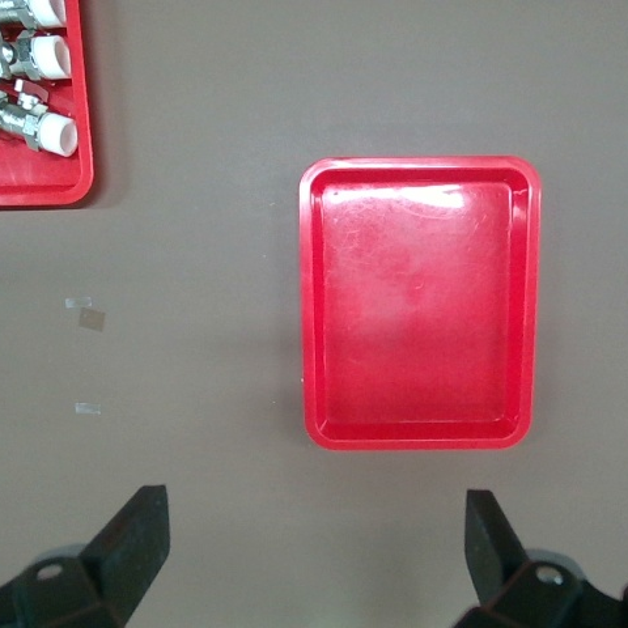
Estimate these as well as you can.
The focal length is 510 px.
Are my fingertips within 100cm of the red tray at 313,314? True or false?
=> true
